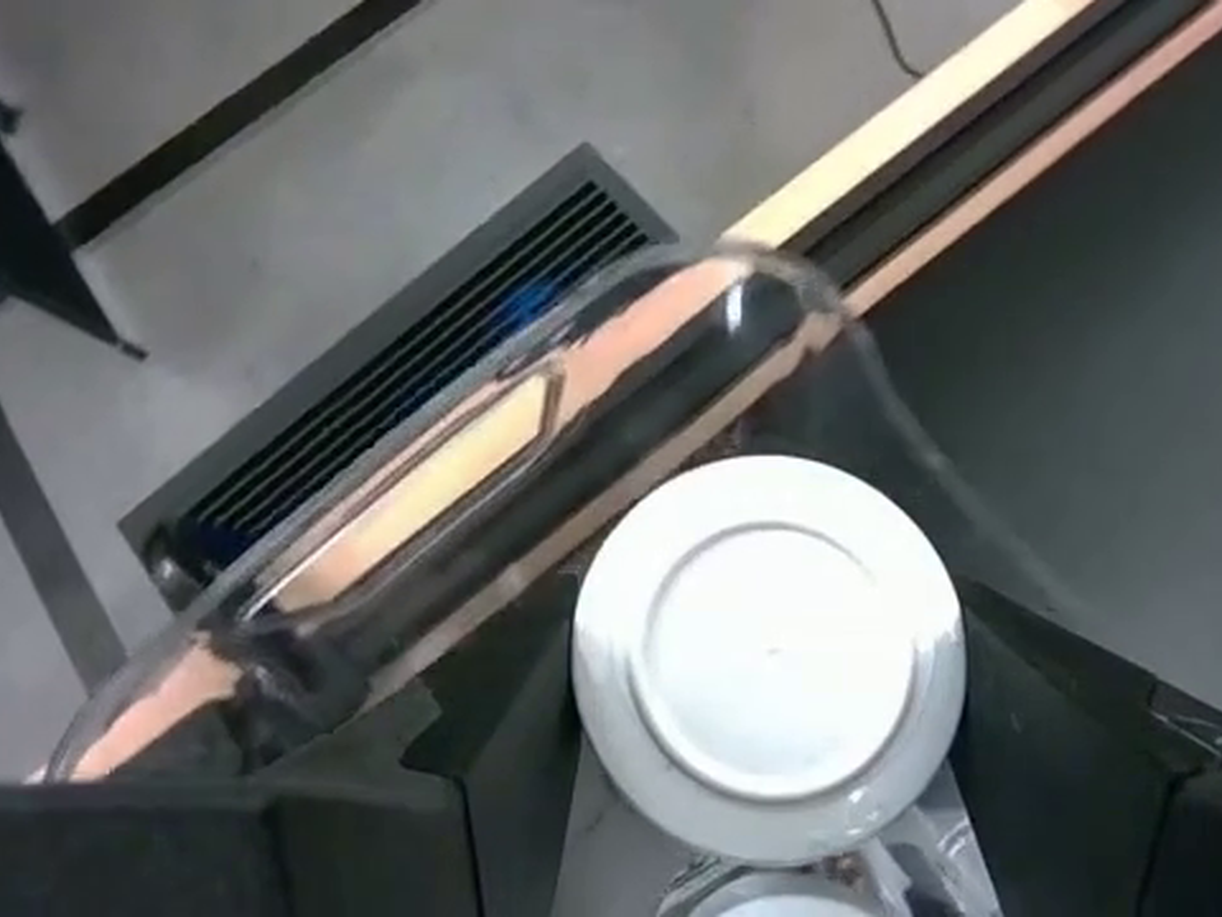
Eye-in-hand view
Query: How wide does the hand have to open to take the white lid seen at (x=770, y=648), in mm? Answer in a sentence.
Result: A gripper closing on the white lid seen at (x=770, y=648) needs an opening of about 43 mm.
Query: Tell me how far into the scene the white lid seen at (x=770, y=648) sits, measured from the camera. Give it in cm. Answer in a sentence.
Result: The depth of the white lid seen at (x=770, y=648) is 8.8 cm.
